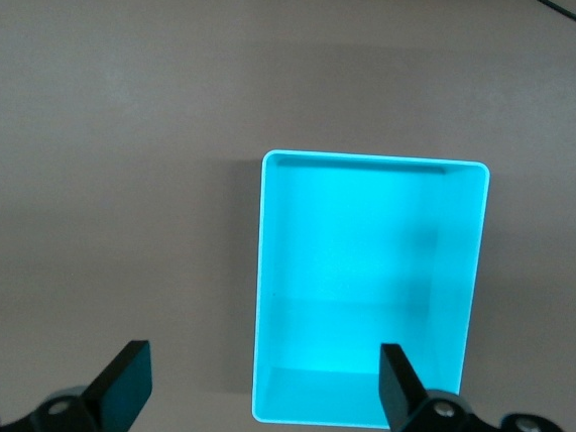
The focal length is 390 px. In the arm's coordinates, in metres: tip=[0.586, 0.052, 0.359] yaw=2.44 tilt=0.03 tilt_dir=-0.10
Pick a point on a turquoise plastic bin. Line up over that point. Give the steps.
Turquoise plastic bin: at (369, 238)
Going straight down, the gripper lands at: (290, 218)
Offset right in the picture ~ 0.105 m
Offset up in the picture ~ -0.028 m
Picture right, in the arm's axes = (cos(yaw), sin(yaw)) = (cos(2.44), sin(2.44)) = (-0.764, 0.645)
Picture up, in the arm's axes = (-sin(yaw), cos(yaw)) = (-0.645, -0.764)
Move = offset right * picture right + offset up * picture up = 0.105 * (-0.764, 0.645) + (-0.028) * (-0.645, -0.764) = (-0.062, 0.089) m
New position = tip + move = (0.586, 0.052) + (-0.062, 0.089) = (0.524, 0.141) m
Distance to move = sqrt((-0.062)**2 + 0.089**2) = 0.108 m
Lined up before the move (within 0.02 m)? 0.108 >= 0.02, so no
